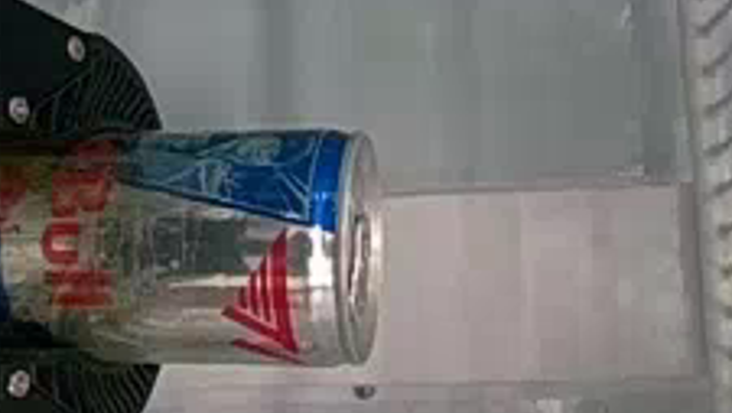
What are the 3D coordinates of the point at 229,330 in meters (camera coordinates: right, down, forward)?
(-0.027, 0.024, 0.139)

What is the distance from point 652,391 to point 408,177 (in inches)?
5.60

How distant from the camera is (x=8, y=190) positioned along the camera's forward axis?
14.8 centimetres

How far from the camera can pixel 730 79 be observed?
28.8 cm

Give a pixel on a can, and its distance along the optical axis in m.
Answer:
[248,245], 0.137 m

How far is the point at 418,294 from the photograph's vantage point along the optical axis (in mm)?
310

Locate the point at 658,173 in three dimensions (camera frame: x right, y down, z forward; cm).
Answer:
(13.1, -1.4, 31.2)

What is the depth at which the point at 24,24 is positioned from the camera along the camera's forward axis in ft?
0.455

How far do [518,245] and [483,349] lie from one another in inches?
1.90

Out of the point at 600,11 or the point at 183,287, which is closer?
the point at 183,287

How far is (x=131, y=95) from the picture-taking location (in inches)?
6.83

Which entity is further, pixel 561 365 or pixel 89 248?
pixel 561 365

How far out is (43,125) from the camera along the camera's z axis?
0.477ft

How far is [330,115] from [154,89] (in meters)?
0.087

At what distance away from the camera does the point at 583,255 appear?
11.95 inches

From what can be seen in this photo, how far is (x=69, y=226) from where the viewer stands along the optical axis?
0.144m

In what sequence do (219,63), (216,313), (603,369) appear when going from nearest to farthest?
1. (216,313)
2. (603,369)
3. (219,63)

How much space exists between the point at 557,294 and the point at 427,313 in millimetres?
57
